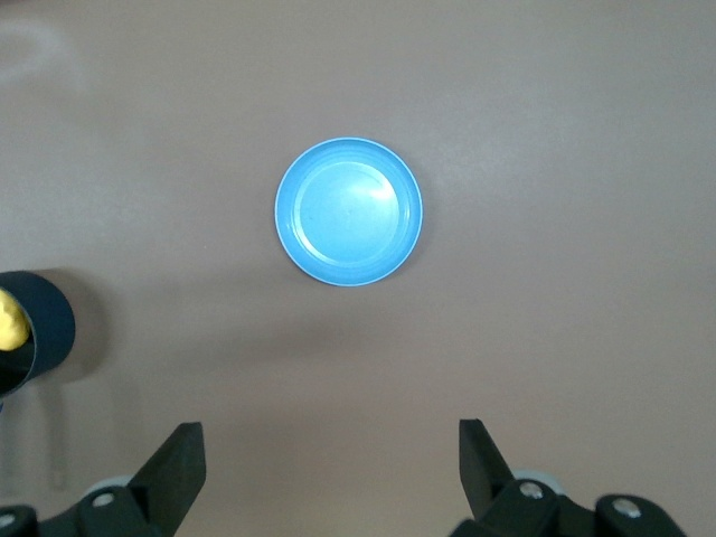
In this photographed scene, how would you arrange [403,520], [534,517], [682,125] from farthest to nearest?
[403,520]
[682,125]
[534,517]

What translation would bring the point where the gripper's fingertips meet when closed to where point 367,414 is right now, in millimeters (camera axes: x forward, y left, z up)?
(473, -21, -153)

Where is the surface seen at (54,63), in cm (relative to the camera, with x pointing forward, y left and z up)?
(59.2, 42.3, 28.6)

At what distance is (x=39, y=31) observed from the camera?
23.13 inches

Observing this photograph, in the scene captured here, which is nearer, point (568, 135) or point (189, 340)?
point (568, 135)

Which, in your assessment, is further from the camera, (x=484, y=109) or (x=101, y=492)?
(x=484, y=109)

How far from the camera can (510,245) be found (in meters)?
0.59

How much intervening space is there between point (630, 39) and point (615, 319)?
0.37 m

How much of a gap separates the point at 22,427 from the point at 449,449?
0.66m

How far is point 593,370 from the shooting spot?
0.61 metres

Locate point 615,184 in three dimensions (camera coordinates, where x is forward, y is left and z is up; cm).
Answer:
(57.6, -34.3, 11.6)

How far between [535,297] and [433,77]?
0.33 m

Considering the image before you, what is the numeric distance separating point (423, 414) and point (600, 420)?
0.835 ft

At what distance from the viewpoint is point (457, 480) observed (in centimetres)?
64.1

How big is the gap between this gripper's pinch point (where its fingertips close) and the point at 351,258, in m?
0.44

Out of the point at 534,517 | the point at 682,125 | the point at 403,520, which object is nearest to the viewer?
the point at 534,517

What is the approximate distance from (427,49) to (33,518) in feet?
1.98

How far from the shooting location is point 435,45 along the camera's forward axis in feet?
1.85

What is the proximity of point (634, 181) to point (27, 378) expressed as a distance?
2.813 feet

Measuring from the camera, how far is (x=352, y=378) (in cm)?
63.1

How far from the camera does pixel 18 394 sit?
0.66m

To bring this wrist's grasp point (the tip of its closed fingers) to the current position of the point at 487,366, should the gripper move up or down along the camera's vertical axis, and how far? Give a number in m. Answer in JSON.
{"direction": "down", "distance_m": 0.078}

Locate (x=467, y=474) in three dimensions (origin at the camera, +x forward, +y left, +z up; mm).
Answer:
(136, -34, -65)

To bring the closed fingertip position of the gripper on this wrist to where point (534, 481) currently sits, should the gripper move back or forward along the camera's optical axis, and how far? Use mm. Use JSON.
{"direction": "back", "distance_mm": 58}

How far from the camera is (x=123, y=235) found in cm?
62.1

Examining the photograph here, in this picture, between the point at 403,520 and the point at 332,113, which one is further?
the point at 403,520

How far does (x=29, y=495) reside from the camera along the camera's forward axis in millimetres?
683
